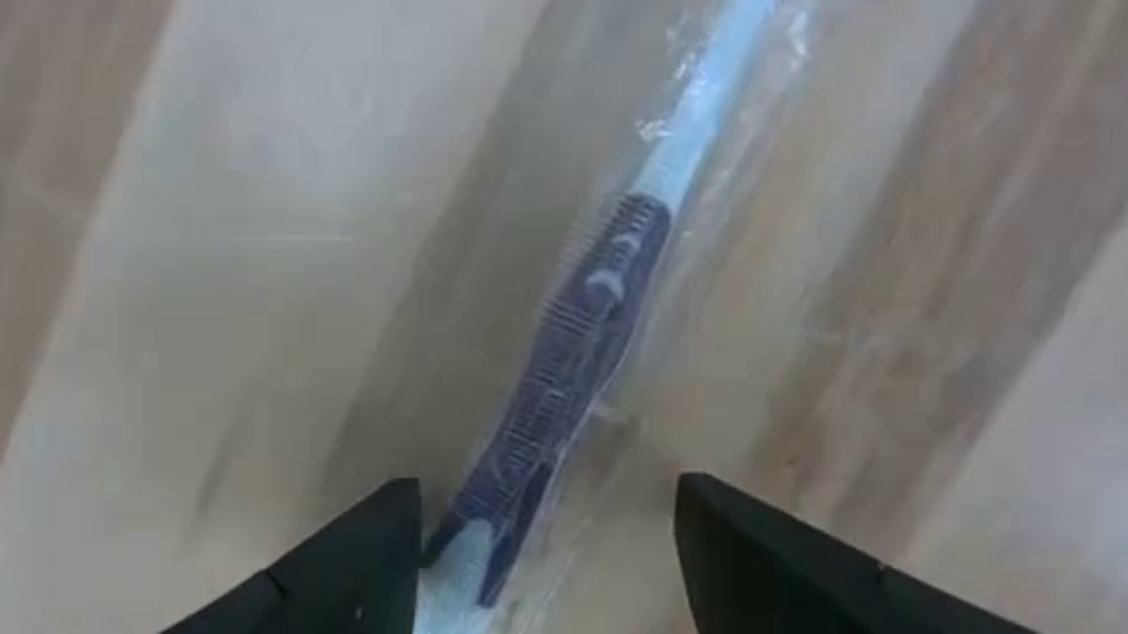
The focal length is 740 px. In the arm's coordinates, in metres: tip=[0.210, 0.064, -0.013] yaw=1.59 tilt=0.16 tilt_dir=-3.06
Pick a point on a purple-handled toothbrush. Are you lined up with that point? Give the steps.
Purple-handled toothbrush: at (565, 383)
Going straight down, the gripper lands at: (555, 486)
Offset right in the picture: about 0.001 m
Offset up in the picture: about 0.016 m
Picture right, in the arm's axes = (cos(yaw), sin(yaw)) = (cos(1.59), sin(1.59)) = (-0.019, 1.000)
Picture up, in the arm's axes = (-sin(yaw), cos(yaw)) = (-1.000, -0.019)
Move = offset right * picture right + offset up * picture up = 0.001 * (-0.019, 1.000) + 0.016 * (-1.000, -0.019) = (-0.016, 0.001) m
New position = tip + move = (0.210, 0.064) + (-0.016, 0.001) = (0.194, 0.065) m
Distance to move = sqrt((-0.016)^2 + 0.001^2) = 0.016 m
Lined up (within 0.02 m)? 0.016 < 0.02, so yes
